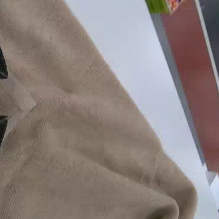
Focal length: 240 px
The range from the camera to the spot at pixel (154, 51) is 0.42 metres.
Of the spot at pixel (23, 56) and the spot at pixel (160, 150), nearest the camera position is the spot at pixel (23, 56).
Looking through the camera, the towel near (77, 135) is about 0.27 metres away.
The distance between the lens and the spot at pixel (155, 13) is 1.98 metres.
